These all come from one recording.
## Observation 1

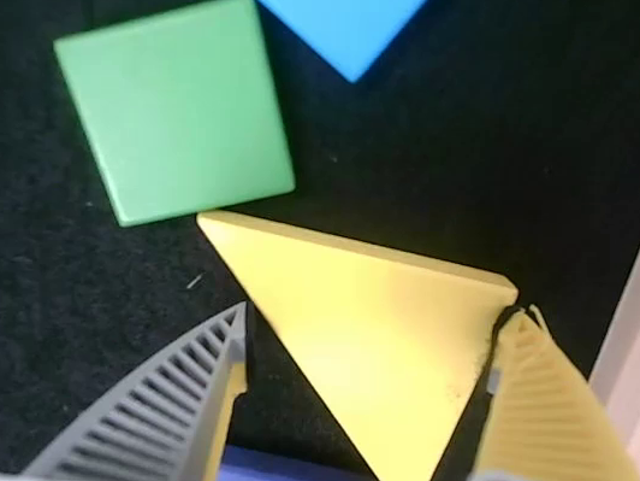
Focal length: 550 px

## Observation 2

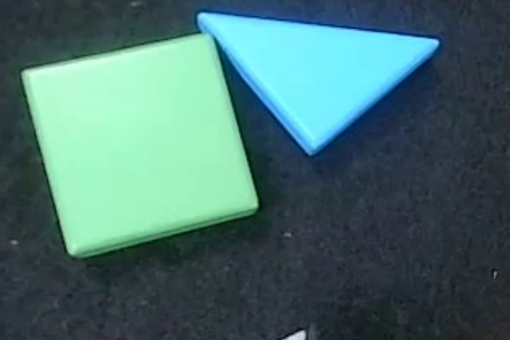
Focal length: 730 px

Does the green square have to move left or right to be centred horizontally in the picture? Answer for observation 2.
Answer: right
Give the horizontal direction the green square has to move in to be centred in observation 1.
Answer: right
